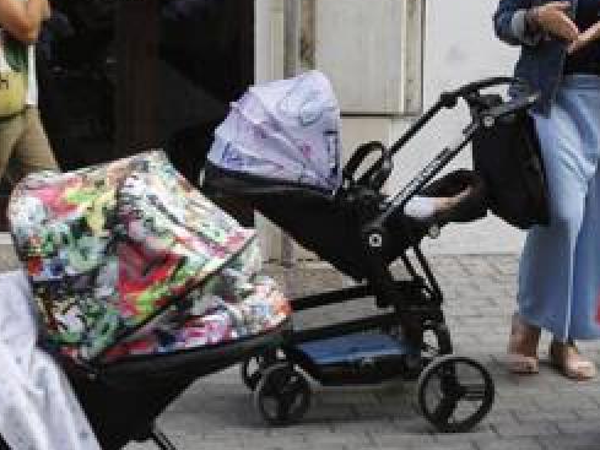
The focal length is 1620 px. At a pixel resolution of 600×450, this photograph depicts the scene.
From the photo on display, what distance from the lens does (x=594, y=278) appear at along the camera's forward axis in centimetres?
593

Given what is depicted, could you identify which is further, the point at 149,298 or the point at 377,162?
the point at 377,162

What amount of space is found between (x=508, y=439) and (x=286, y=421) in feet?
2.36

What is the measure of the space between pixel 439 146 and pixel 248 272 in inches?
176

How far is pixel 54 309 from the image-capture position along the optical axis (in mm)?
3252

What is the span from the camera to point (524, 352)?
604 cm

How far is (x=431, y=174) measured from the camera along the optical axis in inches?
211

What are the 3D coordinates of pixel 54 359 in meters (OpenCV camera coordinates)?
(-0.50, 0.28, 3.31)

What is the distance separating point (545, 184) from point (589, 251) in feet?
1.83

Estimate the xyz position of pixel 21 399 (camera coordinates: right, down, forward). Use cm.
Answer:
(-55, 34, 320)

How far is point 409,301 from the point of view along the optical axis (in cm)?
542

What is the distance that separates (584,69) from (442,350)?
45.1 inches

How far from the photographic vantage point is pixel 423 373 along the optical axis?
530 cm

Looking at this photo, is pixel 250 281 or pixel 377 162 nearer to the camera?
pixel 250 281

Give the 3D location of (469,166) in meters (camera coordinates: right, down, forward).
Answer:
(0.82, -0.29, 7.94)

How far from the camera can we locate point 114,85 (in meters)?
7.70

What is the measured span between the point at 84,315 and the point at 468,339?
11.2ft

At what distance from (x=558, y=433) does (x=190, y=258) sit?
2.51 m

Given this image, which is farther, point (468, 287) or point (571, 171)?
point (468, 287)

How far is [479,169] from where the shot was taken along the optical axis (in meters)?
5.42

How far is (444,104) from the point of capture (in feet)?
18.2

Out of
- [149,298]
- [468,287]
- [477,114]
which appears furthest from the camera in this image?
[468,287]

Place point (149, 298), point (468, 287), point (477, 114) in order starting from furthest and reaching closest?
point (468, 287) → point (477, 114) → point (149, 298)
